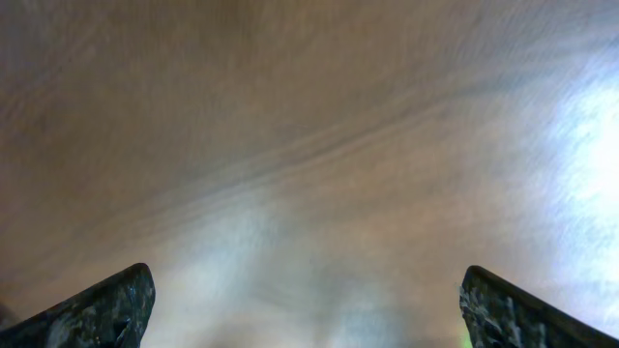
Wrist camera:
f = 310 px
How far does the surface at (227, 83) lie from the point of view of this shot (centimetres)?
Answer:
approximately 24.2 centimetres
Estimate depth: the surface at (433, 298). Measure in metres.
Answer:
approximately 0.312 metres
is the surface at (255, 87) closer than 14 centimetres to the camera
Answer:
no
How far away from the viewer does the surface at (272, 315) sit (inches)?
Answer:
approximately 15.7 inches
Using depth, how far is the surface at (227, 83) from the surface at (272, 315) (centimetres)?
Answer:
approximately 29.6 centimetres
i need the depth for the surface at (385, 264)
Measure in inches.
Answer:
approximately 11.9 inches
